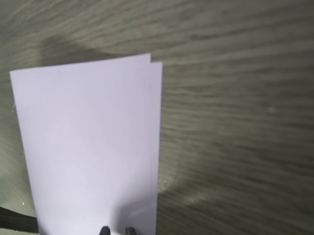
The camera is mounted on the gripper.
camera proximity the point at (121, 171) vs the point at (5, 4) ... point at (121, 171)
the sheet at (90, 143) camera distance (centimeters) ... 8.5
depth at the point at (75, 96) (centimeters) ... 8.4
straight-line distance the sheet at (90, 143) to the point at (121, 171) (centimeters) ... 2.1
the point at (262, 147)/the point at (51, 159) closer to camera ... point at (262, 147)
Euclidean the point at (122, 217)–the point at (155, 97) (centimeters) ... 5.8
the point at (122, 217) depth from viewpoint (centimeters) ... 8.5
depth at the point at (155, 97) (centimeters) ... 7.1
